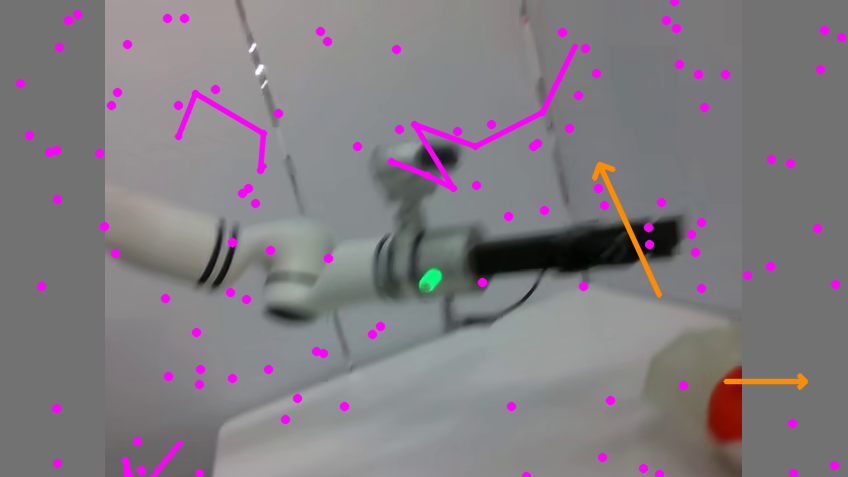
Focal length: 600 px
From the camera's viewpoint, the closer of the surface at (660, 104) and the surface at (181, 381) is the surface at (660, 104).
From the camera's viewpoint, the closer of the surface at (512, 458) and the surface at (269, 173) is the surface at (512, 458).
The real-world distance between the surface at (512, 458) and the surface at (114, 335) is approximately 0.573 meters.
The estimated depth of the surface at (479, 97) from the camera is 0.943 meters.
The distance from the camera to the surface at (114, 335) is 0.822 meters.
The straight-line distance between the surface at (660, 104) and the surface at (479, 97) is 0.306 meters.
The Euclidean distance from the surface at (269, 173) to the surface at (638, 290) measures 0.559 meters.
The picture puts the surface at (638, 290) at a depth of 0.881 meters.
